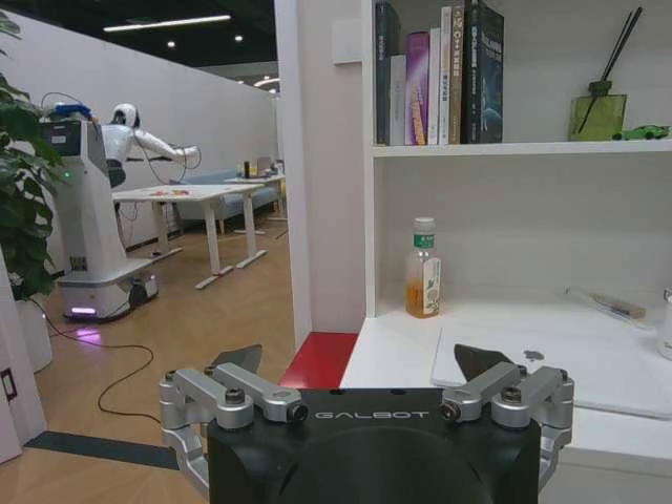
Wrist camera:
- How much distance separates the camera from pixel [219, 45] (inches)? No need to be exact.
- It's about 207 in away.
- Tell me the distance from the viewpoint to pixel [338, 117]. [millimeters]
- Pixel [338, 117] sits about 1000 mm away.
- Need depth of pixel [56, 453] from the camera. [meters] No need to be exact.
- Depth: 1.57 m.
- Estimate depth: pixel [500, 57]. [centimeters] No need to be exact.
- That's 86 cm.
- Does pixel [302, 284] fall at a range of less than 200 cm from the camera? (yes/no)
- yes
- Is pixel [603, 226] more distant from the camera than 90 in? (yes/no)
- no
